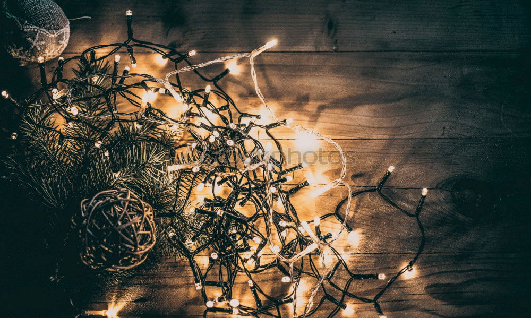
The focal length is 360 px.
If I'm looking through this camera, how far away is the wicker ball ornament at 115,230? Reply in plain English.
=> In camera coordinates, the wicker ball ornament at 115,230 has a depth of 28.3 centimetres.
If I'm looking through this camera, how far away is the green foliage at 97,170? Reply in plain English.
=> In camera coordinates, the green foliage at 97,170 has a depth of 32.6 centimetres.
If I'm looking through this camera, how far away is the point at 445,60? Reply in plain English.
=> In camera coordinates, the point at 445,60 has a depth of 44.1 centimetres.
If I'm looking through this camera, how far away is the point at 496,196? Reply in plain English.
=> In camera coordinates, the point at 496,196 has a depth of 43.4 centimetres.
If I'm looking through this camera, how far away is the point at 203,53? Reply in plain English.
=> In camera coordinates, the point at 203,53 has a depth of 43.2 centimetres.
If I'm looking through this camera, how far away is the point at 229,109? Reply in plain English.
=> In camera coordinates, the point at 229,109 has a depth of 40.9 centimetres.
